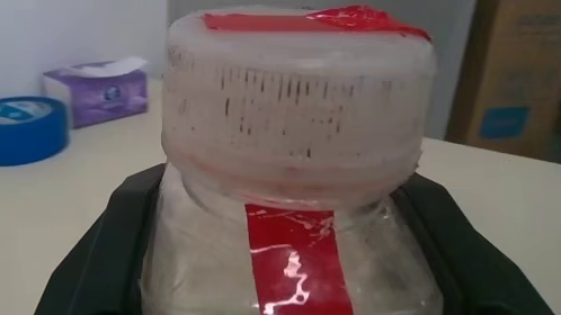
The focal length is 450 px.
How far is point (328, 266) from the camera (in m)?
0.061
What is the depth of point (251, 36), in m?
0.061
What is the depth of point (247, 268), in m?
0.061
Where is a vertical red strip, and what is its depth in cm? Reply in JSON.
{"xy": [304, 303], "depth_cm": 5.8}
